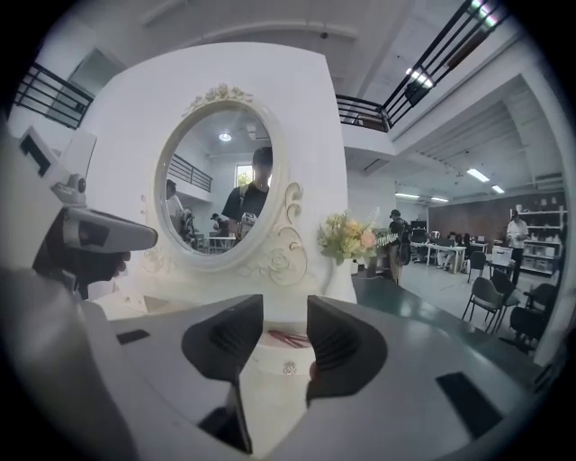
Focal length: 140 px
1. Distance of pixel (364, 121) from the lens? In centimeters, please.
about 207.6 centimeters
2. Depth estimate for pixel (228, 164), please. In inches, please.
about 16.2 inches
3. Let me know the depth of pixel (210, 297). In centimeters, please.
about 38.5 centimeters
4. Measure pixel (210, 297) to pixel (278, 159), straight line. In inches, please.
about 19.4 inches
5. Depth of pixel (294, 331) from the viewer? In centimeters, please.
about 26.9 centimeters
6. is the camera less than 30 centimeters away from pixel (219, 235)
no
